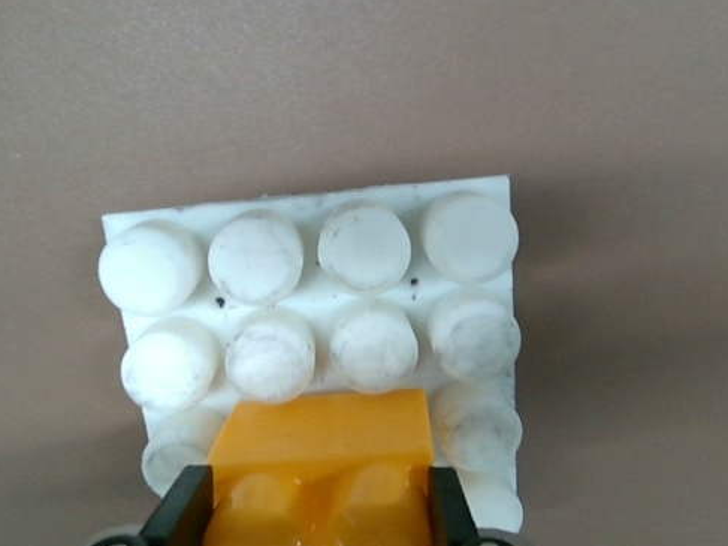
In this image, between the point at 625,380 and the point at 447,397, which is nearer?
the point at 447,397

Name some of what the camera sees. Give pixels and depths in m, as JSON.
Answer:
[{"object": "yellow block", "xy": [320, 486], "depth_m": 0.149}]

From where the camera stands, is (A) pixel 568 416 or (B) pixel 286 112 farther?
(A) pixel 568 416

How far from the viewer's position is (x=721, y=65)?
0.183 meters

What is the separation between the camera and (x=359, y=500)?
0.138m

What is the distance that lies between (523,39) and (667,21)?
0.148 feet

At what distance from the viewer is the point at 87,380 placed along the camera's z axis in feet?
0.647

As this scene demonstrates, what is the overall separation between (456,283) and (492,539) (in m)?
0.081

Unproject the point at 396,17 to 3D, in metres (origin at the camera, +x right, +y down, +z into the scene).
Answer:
(0.010, -0.076, 0.173)

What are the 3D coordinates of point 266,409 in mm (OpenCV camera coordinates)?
(-31, 43, 181)

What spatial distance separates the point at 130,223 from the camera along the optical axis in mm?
180

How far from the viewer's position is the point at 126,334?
7.30 inches

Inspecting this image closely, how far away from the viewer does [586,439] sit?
0.706ft

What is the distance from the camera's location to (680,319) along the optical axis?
205 millimetres

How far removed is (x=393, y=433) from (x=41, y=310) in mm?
123

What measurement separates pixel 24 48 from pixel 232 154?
6.7 centimetres

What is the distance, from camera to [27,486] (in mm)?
205

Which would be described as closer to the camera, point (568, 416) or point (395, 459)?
point (395, 459)
